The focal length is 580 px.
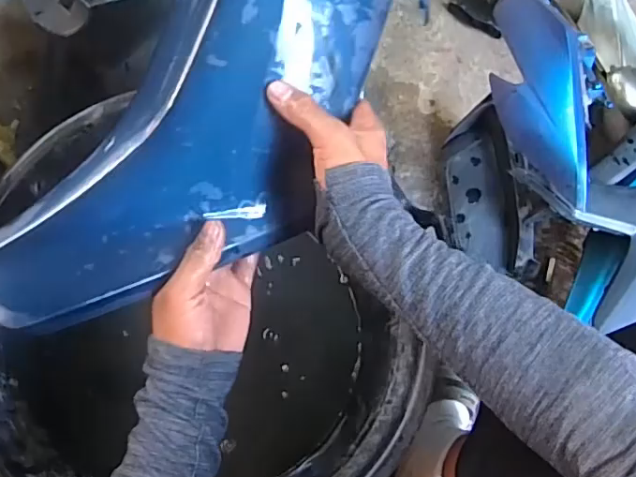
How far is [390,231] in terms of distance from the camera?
370 millimetres

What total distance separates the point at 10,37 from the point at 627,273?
3.411 ft

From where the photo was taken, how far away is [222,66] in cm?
38.9

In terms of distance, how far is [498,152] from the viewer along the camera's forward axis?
810 millimetres

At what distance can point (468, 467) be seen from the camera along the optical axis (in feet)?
1.801

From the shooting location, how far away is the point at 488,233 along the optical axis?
781 mm

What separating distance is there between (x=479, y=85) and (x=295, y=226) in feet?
1.879

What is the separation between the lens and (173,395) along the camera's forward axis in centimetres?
38.1

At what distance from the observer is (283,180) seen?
17.17 inches

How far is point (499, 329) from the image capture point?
13.09 inches

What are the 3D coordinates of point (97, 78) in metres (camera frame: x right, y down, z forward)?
(-0.286, -0.208, 0.695)

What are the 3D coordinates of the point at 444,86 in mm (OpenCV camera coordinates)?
(209, -233, 890)

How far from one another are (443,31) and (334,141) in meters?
0.651

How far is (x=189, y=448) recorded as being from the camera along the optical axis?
1.229ft

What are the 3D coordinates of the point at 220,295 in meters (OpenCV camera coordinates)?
(-0.073, 0.044, 0.438)
